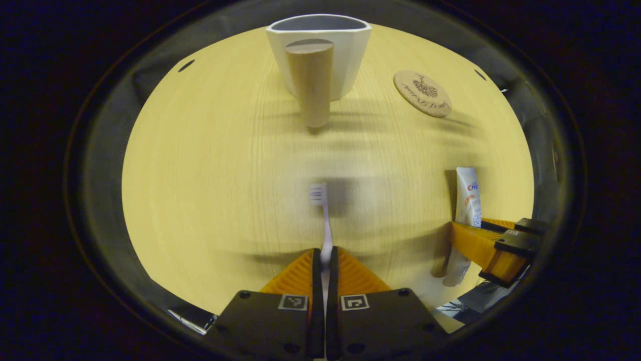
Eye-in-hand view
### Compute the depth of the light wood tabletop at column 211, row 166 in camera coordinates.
5.7 inches

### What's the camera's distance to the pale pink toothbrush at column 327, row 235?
5.5 inches

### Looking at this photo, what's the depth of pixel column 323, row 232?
5.6 inches

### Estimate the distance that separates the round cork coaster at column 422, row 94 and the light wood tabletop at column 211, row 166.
10.9 inches

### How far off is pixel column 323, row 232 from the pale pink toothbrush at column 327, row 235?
0.2 inches

